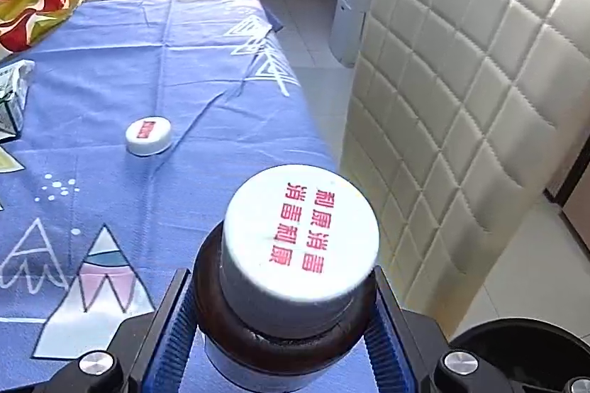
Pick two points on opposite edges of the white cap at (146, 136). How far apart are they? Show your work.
Actual size ≈ 4.0 cm
Opposite edges: (125, 139), (172, 134)
Size in the image = √((172 - 125)² + (139 - 134)²) = 47 px
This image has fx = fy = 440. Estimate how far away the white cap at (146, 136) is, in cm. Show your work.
Depth = focal length · actual size / size in the image = 440 · 4.0 / 47 = 37.4 cm
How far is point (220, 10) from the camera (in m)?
0.613
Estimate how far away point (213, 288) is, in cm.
9.8
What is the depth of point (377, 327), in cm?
9.5
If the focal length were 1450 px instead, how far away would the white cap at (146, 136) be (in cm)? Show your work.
Depth = focal length · actual size / size in the image = 1450 · 4.0 / 47 = 123.4 cm
